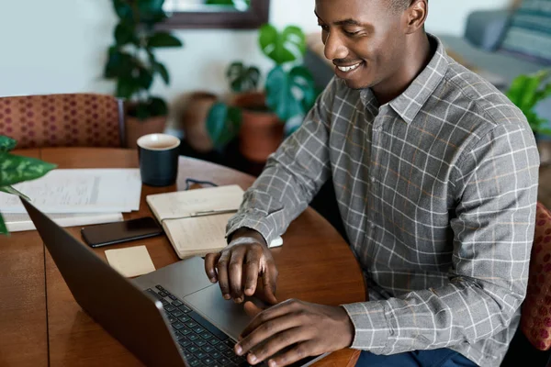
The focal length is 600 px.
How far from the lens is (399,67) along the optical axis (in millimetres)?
1199

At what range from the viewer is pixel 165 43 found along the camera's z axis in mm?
3098

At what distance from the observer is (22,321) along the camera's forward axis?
96 centimetres

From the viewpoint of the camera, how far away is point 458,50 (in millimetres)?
4008

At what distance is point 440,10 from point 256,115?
1873 millimetres

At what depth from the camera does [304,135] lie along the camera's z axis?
1.45m

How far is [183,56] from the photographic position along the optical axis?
3.46 meters

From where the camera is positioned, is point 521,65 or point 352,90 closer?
point 352,90

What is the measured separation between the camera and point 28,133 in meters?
1.83

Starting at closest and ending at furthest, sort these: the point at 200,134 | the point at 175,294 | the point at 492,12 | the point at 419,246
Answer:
the point at 175,294 < the point at 419,246 < the point at 200,134 < the point at 492,12

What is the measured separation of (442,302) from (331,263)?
244 mm

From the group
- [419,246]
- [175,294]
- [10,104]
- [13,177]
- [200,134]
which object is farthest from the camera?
[200,134]

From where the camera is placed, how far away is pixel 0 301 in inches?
39.6

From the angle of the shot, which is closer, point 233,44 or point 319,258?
point 319,258

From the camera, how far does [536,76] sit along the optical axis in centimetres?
245

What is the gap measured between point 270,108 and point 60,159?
6.19 feet

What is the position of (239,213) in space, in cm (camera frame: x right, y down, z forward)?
(-8, 6, 127)

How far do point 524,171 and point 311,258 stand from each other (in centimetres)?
43

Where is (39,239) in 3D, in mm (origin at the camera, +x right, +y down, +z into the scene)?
(-466, 112, 1190)

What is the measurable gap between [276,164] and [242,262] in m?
0.42

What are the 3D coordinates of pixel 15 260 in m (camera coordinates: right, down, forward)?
(-0.48, 0.14, 1.12)

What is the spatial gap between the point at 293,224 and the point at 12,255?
0.58 metres
